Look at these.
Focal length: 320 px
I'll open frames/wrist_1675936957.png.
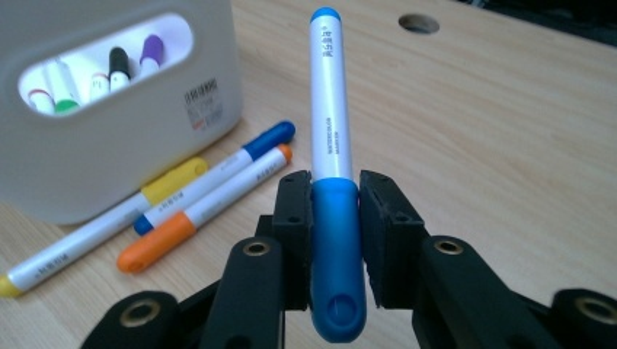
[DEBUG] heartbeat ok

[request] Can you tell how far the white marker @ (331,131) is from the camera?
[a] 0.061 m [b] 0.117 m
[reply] [b]
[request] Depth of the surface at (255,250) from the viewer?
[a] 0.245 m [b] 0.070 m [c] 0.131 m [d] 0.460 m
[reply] [b]
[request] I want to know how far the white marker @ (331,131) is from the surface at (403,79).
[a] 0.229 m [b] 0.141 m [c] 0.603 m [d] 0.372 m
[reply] [a]
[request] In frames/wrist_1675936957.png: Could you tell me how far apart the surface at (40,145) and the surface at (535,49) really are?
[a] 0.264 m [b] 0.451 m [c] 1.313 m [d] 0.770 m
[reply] [b]
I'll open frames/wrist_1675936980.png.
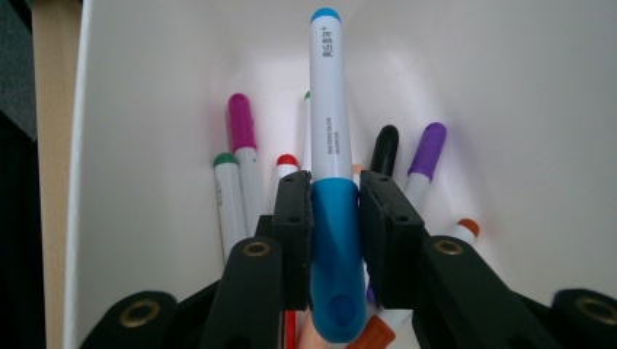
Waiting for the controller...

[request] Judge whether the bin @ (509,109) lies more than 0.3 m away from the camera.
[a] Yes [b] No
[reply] [b]
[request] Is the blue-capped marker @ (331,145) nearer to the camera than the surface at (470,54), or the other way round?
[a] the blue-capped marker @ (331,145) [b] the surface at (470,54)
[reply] [a]
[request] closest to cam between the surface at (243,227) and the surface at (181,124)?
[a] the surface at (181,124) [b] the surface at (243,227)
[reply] [a]
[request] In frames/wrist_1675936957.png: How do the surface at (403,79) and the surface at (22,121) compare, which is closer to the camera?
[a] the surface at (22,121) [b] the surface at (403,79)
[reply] [a]
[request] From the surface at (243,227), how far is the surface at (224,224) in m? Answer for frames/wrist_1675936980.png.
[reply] 0.012 m
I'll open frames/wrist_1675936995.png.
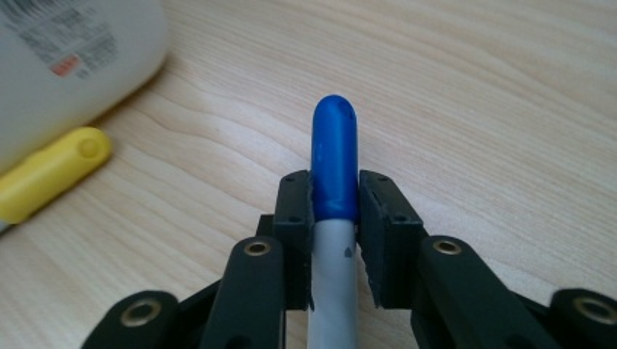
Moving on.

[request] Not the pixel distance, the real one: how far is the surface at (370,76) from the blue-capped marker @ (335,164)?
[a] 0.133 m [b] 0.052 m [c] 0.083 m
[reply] [c]
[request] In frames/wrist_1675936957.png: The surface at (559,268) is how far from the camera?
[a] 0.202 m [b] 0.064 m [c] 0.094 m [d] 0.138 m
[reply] [a]
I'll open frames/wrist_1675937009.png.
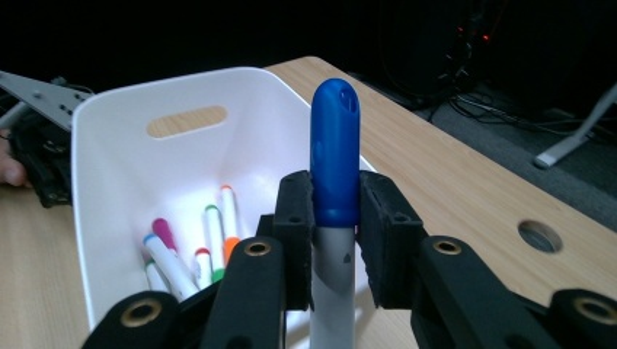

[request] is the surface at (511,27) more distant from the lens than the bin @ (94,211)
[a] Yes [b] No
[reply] [a]
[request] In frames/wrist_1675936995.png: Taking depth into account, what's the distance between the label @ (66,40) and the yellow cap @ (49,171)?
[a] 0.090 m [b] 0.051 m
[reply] [b]
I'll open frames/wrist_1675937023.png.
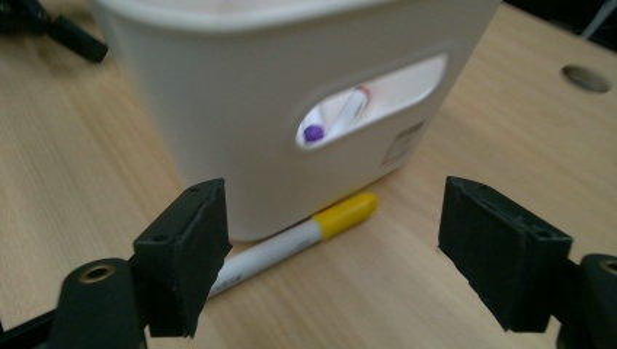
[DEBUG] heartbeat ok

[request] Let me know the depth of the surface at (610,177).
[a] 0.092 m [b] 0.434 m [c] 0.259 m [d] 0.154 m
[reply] [c]
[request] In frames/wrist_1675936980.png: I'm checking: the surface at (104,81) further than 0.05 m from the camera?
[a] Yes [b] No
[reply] [a]
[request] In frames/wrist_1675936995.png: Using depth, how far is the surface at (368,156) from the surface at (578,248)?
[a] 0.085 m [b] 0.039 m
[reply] [a]
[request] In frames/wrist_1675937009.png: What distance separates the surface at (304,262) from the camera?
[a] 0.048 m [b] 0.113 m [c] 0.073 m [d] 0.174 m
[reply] [c]
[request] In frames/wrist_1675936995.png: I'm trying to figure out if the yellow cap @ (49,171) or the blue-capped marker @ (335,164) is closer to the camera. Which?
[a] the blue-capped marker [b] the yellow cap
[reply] [a]
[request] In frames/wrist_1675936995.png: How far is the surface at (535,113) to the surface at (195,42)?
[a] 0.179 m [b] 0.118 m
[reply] [a]
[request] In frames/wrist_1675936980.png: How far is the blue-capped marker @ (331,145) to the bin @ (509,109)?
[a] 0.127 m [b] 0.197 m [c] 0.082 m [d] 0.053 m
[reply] [a]
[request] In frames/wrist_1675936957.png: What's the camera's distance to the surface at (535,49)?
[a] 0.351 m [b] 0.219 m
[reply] [a]
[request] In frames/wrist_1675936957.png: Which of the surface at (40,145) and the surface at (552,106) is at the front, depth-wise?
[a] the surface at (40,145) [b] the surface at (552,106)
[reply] [a]
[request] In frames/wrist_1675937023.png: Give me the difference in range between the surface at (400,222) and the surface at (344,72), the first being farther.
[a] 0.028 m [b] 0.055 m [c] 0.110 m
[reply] [c]
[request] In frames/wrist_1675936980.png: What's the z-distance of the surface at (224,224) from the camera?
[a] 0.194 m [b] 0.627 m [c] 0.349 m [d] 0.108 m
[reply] [a]
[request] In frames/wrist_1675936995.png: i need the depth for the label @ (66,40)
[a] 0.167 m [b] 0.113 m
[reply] [b]
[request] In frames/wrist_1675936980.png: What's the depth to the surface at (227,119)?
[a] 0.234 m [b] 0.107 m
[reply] [a]
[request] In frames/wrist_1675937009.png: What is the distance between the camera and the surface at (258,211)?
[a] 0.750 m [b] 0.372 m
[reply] [b]
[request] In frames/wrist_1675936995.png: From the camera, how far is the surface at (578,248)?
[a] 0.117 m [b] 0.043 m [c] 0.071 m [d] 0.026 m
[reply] [a]
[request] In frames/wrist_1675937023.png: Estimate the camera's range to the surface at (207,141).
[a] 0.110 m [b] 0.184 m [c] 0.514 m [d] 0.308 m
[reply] [a]
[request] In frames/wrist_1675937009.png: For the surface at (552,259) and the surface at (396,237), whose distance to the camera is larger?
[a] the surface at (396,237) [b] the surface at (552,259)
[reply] [b]
